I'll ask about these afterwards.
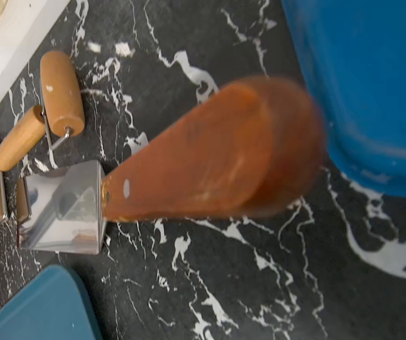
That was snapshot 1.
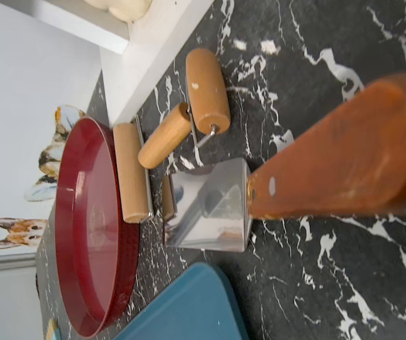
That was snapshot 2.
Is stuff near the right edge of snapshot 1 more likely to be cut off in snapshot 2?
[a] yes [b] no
a
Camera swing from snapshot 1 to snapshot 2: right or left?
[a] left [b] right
a
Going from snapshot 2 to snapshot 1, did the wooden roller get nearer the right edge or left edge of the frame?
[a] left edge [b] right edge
a
